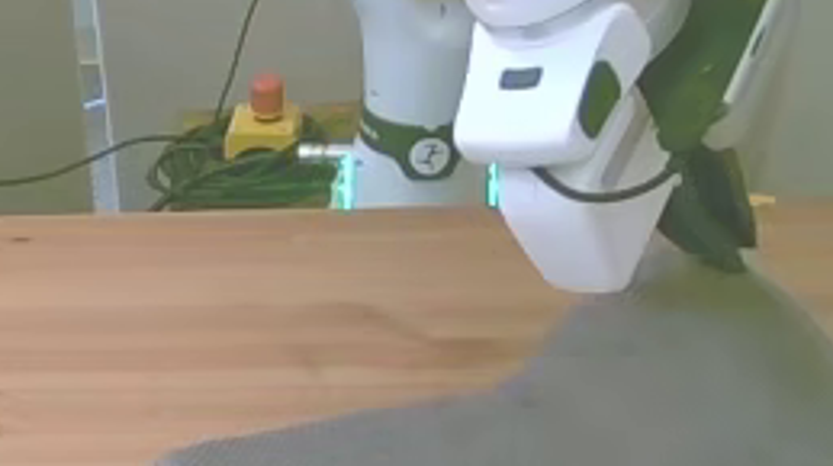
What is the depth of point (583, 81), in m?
0.532
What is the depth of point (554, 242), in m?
0.574
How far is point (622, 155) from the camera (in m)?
0.581
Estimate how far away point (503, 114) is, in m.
0.556
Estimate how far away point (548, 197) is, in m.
0.558
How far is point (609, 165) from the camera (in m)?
0.575
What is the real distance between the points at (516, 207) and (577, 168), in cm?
3.7
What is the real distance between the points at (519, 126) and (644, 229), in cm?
9.2
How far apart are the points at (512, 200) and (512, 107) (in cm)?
4.4
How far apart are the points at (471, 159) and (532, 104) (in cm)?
4.0
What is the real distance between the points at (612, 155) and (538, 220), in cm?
4.6
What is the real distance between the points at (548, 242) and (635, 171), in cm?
5.3
